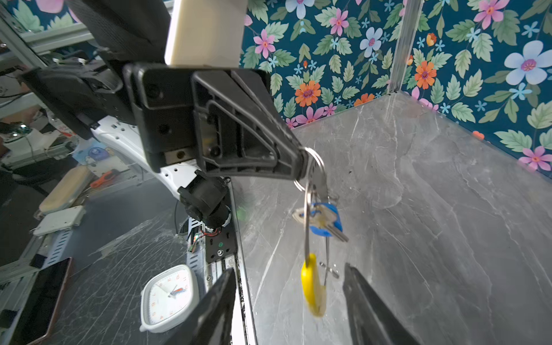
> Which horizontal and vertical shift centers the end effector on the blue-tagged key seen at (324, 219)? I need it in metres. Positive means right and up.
(0.020, 0.017)
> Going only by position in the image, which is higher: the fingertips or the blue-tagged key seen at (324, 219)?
the blue-tagged key seen at (324, 219)
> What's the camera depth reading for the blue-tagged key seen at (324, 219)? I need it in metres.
0.104
